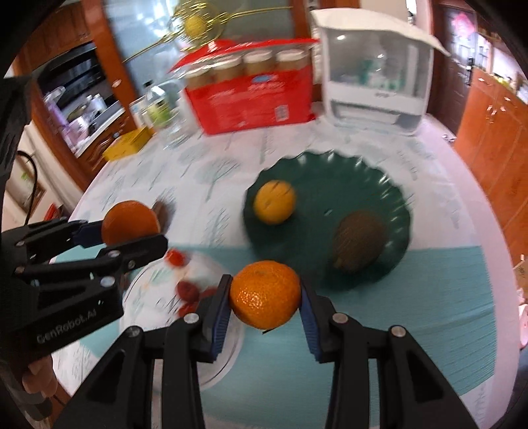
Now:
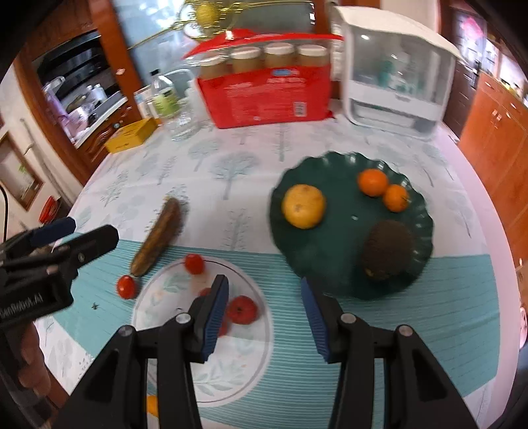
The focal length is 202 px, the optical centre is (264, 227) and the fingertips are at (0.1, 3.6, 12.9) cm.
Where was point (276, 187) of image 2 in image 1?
[250, 186]
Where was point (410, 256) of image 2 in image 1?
[383, 247]
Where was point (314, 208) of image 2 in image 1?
[284, 204]
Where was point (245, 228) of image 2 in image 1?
[223, 225]
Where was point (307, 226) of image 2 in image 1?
[276, 221]
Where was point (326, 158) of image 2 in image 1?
[301, 158]
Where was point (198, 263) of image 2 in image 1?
[179, 258]
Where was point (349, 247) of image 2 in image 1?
[321, 240]
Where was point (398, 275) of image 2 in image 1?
[370, 267]
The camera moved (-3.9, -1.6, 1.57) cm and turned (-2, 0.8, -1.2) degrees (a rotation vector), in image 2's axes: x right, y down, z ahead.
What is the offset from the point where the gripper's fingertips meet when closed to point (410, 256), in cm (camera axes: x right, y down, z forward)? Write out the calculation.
Match in image 1: (383, 247)
Lens distortion: too large to triangulate
Depth ≈ 17.8 cm
Right of the camera ≈ 16.0 cm
Down from the camera ≈ 3.2 cm
From the fingertips = (right, down, depth) - fingertips = (16.0, 3.2, 17.8) - (0.1, 3.6, 12.9) = (15.9, -0.4, 4.9) cm
Between the fingers? no
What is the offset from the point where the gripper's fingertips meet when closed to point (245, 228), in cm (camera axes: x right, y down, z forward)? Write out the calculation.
Match in image 1: (223, 225)
Lens distortion: small
With the camera's turn undone = (223, 225) rotated by (2, -0.8, 1.2) degrees = (220, 217)
Shift in x = 220 - 245 = -25 px
Pixels from centre = 220 - 264 = -44 px
Depth = (focal length × move right - pixels from centre × move ahead) / shift = (202 × (-3.9) - (-44) × 1.57) / (-25) = (-787.8 - (-69.08)) / (-25) = -718.72 / (-25) = 28.7 cm
Right of the camera = (x - centre x) × depth / focal length = (245 - 264) × 28.7 / 202 = -2.7 cm
Down from the camera = (y - centre y) × depth / focal length = (228 - 227) × 28.7 / 202 = 0.1 cm
From the fingertips = (right, down, depth) - fingertips = (-2.7, 0.1, 28.7) - (0.1, 3.6, 12.9) = (-2.8, -3.5, 15.8) cm
Between the fingers? no
